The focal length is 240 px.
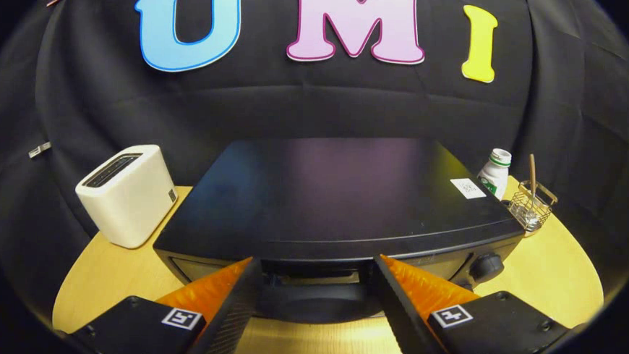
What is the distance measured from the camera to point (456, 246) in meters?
0.152

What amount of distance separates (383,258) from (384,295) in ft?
0.109

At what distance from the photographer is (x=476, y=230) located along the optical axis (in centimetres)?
16.3

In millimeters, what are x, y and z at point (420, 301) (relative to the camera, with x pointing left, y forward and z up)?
(-48, 86, -66)

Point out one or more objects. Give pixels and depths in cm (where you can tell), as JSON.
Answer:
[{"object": "small wire basket", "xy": [532, 206]}, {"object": "white slot toaster", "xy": [127, 194], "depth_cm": 33.7}, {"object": "small white sticker", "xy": [468, 187], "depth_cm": 21.7}, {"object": "black cloth wall", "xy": [314, 106], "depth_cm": 57.2}, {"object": "black box-shaped toaster oven", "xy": [328, 200], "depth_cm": 21.0}, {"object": "dark bar handle", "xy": [317, 303], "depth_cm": 13.8}]

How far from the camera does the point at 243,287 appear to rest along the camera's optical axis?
0.108 m

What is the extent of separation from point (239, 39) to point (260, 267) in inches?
22.05

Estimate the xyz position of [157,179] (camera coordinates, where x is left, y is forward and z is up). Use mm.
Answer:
(340, 432, -12)

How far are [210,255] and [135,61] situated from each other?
0.647 m

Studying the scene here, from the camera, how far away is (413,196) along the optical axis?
210 mm

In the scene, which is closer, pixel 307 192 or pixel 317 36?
pixel 307 192

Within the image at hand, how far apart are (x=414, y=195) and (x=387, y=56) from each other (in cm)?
48.7

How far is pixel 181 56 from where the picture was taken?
0.452m

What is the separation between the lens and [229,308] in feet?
0.283

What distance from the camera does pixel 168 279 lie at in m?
0.312

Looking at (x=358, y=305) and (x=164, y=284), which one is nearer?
(x=358, y=305)

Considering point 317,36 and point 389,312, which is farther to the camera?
point 317,36

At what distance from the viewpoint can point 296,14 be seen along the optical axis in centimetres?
43.7
